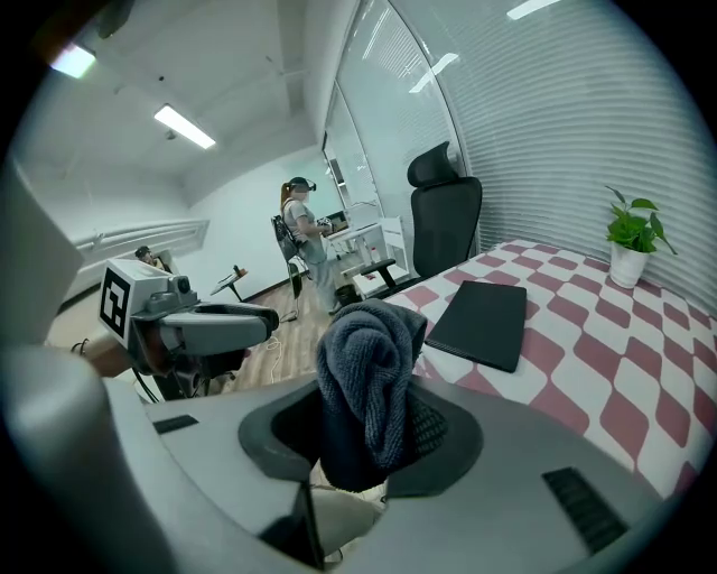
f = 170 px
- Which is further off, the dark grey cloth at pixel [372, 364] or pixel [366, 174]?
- Pixel [366, 174] is farther.
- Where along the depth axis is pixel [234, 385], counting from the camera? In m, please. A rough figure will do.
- That's 1.32 meters.
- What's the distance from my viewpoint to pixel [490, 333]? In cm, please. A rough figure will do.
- I'd estimate 23 centimeters.
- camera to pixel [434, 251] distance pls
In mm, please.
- Estimated at 863 millimeters.
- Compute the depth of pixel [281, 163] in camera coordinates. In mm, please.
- The depth is 2848 millimeters.
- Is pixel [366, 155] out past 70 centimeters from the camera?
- yep
